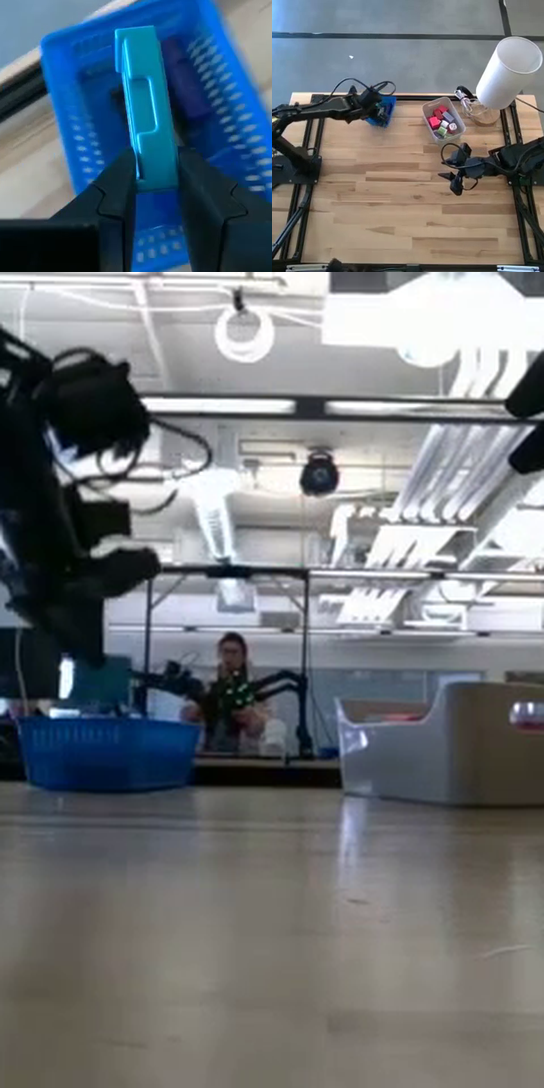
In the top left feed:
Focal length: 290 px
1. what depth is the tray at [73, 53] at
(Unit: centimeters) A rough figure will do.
20
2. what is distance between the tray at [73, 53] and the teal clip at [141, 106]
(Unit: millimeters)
118
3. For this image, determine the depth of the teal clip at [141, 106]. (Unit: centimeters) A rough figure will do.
10
